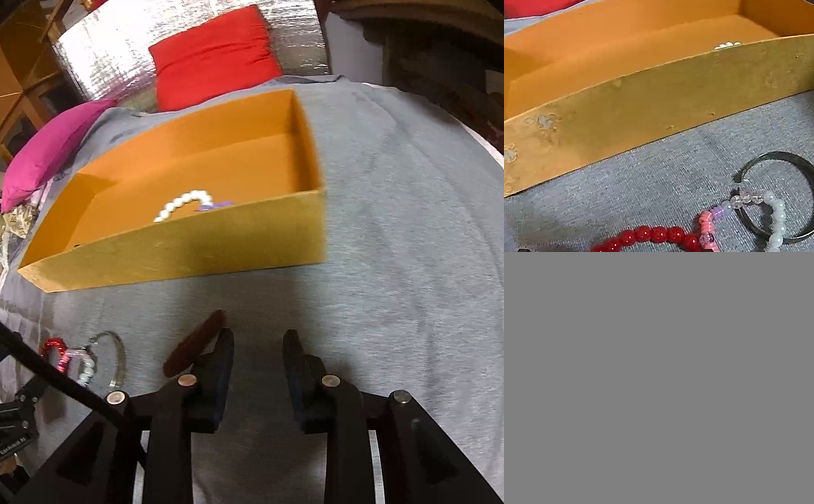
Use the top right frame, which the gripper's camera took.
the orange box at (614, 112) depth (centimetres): 16.6
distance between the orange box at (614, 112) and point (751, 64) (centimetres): 10.4
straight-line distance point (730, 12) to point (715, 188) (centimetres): 31.2
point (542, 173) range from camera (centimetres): 17.3
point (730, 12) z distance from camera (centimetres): 37.3
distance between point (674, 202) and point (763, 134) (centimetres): 8.9
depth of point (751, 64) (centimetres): 18.3
